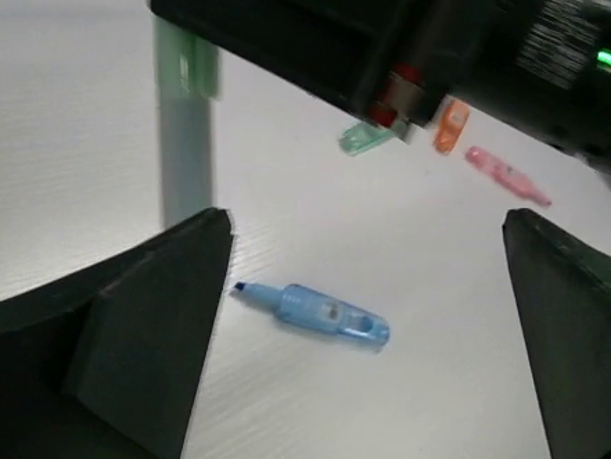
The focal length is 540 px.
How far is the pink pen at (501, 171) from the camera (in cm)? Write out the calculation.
True span: about 11.6 cm
Edge pixels: (468, 148), (549, 205)
Span in pixels = sqrt((549 - 468)^2 + (205 - 148)^2) = 99 px
Depth = focal length * true span / span in pixels = 540 * 11.6 / 99 = 63.3 cm
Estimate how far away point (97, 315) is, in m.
0.079
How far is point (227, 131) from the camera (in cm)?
42.8
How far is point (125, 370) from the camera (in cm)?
8.7
